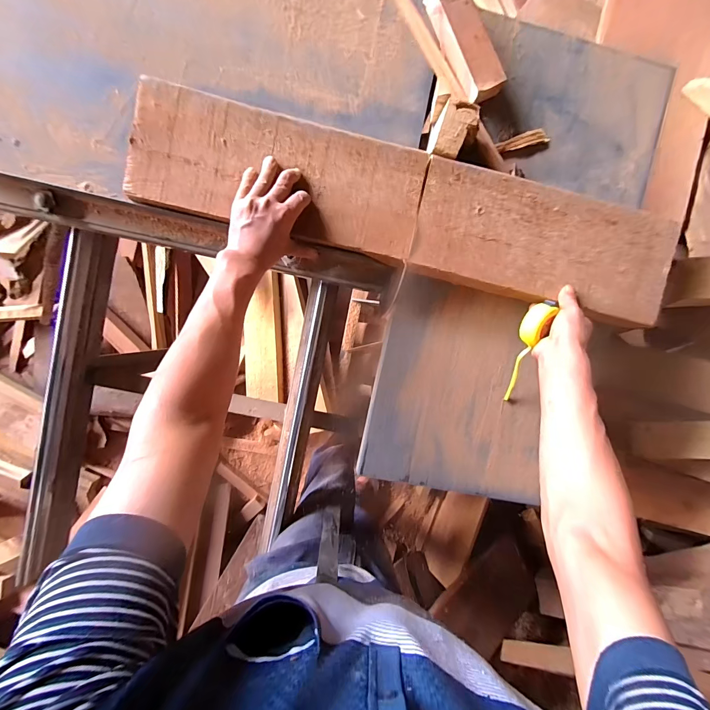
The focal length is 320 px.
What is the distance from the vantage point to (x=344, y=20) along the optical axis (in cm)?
52.1

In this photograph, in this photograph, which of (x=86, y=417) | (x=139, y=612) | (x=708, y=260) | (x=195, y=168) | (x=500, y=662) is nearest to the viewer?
(x=139, y=612)

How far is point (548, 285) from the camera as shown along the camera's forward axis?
1.728ft

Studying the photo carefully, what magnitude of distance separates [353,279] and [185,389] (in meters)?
0.340

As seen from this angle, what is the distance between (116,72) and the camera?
500mm

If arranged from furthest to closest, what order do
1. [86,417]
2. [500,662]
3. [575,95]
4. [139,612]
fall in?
[500,662] → [86,417] → [575,95] → [139,612]

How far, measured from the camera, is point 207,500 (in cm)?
114.4

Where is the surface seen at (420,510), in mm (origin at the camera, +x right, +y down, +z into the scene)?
(265, 626, 1310)

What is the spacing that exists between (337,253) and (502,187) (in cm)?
27.9

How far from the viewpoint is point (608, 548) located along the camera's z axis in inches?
12.46

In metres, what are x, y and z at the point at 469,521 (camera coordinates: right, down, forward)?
(0.420, 0.609, 1.190)

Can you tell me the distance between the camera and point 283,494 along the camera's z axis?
0.619 m

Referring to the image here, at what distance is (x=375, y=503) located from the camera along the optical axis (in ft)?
4.204

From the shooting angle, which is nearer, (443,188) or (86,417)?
(443,188)

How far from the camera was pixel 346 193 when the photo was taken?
49.5 cm

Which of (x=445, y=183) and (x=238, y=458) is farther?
(x=238, y=458)

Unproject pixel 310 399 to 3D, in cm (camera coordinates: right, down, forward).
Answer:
(-8.7, 8.6, 62.9)

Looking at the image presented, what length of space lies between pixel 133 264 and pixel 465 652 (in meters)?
1.210

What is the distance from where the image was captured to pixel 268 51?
0.518 m

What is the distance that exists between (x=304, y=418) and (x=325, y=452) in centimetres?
38.0

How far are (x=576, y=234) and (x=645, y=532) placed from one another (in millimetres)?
1281

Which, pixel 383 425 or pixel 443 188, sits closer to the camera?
pixel 443 188

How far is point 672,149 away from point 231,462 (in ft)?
5.489
